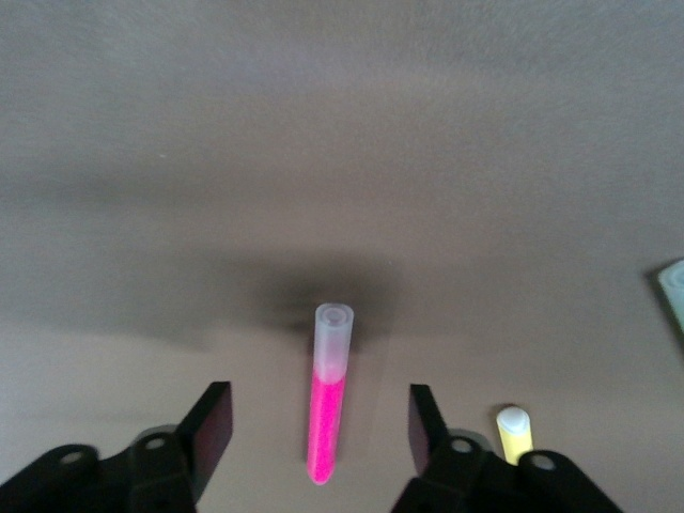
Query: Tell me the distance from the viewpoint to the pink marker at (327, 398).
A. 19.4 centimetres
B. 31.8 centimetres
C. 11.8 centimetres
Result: A.
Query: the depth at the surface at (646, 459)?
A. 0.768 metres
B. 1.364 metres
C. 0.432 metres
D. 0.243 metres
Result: D.
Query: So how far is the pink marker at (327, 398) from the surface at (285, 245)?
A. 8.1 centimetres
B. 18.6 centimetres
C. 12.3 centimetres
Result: A.
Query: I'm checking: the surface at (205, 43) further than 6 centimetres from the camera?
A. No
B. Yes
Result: B.
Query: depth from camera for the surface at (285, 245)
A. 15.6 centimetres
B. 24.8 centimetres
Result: A.
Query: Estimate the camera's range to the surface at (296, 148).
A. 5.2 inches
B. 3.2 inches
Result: A.
